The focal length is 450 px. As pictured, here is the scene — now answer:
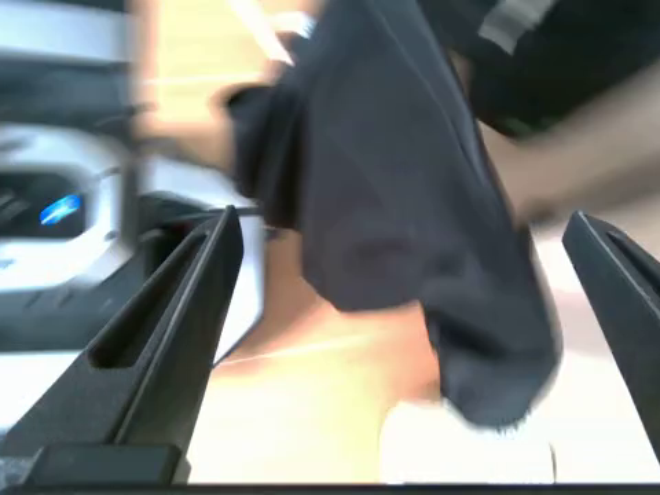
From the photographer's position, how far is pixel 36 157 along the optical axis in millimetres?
428

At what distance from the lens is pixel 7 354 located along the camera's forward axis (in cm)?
38.8

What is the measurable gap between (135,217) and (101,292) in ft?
0.250

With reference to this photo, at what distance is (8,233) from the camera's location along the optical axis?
412 millimetres

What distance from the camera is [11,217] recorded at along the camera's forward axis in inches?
16.39

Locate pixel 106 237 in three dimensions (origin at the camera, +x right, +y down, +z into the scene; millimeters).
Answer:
(-205, -9, 428)

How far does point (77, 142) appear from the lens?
436mm

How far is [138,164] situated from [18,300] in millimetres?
160

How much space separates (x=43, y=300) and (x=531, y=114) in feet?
2.433

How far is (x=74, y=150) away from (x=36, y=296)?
137 millimetres

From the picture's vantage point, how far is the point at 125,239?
0.439 metres

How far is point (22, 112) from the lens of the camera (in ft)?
1.413

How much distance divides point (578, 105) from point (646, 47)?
167 mm

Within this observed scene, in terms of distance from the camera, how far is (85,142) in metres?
0.437

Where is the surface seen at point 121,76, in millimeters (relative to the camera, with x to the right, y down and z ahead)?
(-205, -170, 457)

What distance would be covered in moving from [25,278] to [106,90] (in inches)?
7.54

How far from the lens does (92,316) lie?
425mm

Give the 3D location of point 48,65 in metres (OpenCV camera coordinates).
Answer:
(-0.265, -0.173, 0.442)

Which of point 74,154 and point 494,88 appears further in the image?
point 494,88
